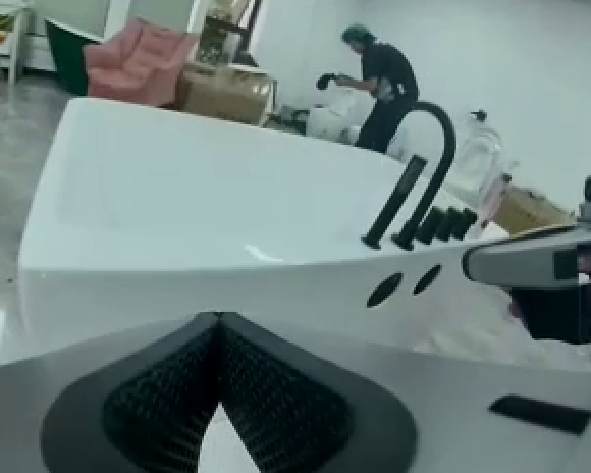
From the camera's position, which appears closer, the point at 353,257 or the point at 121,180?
the point at 353,257

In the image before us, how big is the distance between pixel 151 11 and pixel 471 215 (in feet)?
12.208

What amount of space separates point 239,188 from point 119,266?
31.12 inches

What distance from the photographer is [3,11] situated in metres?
1.428

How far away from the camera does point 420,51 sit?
3334mm

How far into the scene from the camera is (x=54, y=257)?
284 mm

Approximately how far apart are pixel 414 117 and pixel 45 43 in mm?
4366

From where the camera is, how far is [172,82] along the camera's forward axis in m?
1.901

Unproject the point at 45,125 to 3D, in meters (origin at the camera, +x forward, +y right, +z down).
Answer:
(1.573, -1.709, -0.705)

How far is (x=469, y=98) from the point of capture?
3.022 meters

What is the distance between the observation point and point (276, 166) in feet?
3.727

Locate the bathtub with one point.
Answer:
(219,217)

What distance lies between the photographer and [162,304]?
1.278ft

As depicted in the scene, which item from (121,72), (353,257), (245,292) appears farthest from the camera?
(121,72)

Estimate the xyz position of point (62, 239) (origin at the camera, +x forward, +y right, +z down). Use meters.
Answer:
(0.309, -0.278, 0.017)

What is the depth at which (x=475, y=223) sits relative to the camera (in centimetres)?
93.2

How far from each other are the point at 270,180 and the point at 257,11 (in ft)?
11.282

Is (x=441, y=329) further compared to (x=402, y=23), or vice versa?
(x=402, y=23)
